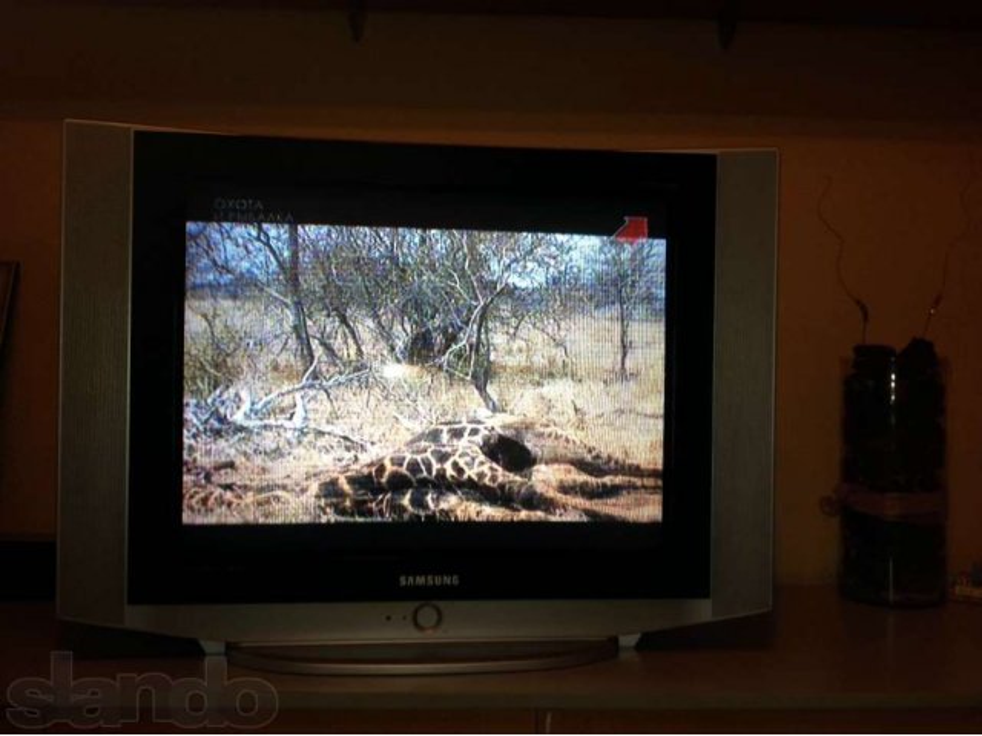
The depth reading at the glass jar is 4.5ft.
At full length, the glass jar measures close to 0.8ft.
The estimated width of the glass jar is 0.3ft.
